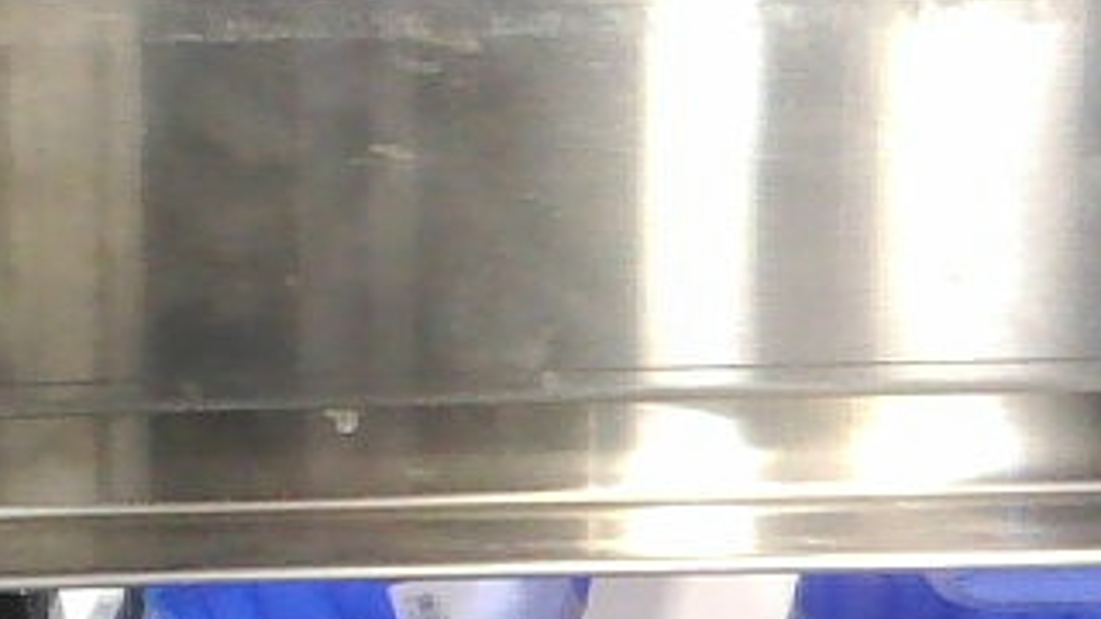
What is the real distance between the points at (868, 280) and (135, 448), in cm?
13.1
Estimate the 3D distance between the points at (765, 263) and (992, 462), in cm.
7.5
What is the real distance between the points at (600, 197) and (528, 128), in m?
0.016
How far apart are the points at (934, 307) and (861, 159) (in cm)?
2.8
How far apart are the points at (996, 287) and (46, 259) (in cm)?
15.1
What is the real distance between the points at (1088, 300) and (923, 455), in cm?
4.9
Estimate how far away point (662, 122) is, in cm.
26.2
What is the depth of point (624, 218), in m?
0.267
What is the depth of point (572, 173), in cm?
26.4
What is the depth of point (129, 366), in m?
0.272
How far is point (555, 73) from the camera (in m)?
0.260
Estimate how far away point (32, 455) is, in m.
0.305
